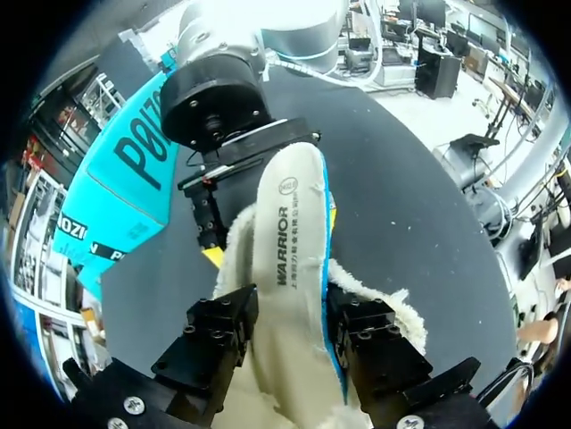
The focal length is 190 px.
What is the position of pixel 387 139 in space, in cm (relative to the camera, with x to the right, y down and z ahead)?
(12.8, -10.5, 21.0)

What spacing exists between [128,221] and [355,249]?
283 millimetres

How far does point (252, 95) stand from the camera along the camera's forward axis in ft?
0.337

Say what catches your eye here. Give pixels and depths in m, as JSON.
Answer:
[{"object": "insole", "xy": [290, 224], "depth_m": 0.121}]

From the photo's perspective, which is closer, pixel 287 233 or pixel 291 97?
pixel 287 233

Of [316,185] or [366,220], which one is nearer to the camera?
[316,185]

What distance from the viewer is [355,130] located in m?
0.226

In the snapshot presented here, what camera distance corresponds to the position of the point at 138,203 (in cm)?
18.6

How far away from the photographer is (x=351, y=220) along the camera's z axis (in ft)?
0.576

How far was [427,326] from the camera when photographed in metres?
0.116

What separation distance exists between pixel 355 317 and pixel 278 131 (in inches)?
5.43

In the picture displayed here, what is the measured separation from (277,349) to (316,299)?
0.039m

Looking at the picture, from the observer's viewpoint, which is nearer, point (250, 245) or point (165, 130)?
point (165, 130)

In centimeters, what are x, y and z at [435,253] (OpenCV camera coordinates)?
(14.1, 3.3, 14.2)

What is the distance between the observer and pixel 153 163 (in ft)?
0.757

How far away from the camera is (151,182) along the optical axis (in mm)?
217

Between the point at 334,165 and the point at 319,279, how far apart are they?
151mm

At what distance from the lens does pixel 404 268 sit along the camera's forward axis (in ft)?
0.475
